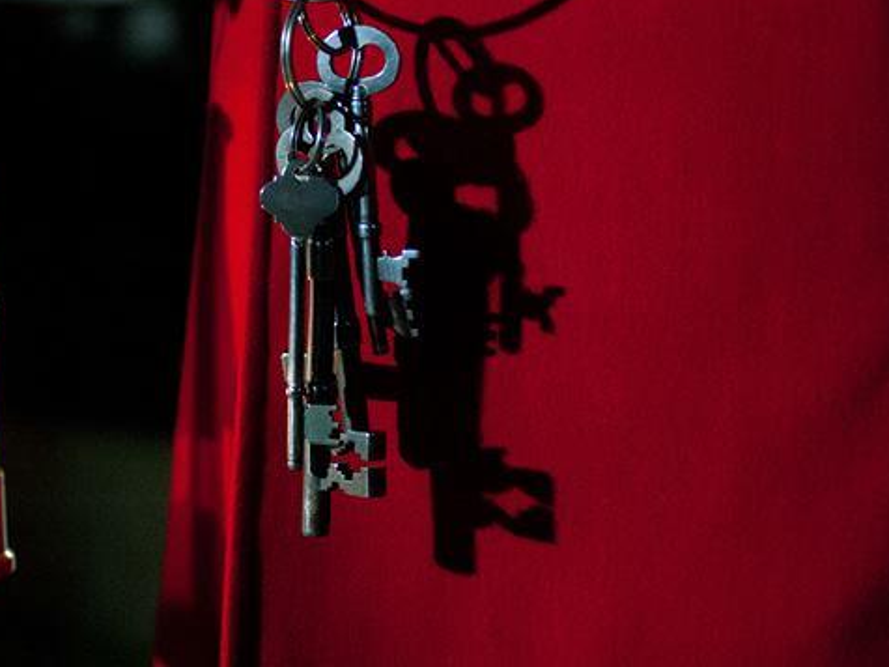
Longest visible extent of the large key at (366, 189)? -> about 4.5 inches
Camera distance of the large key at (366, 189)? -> about 36.1 inches
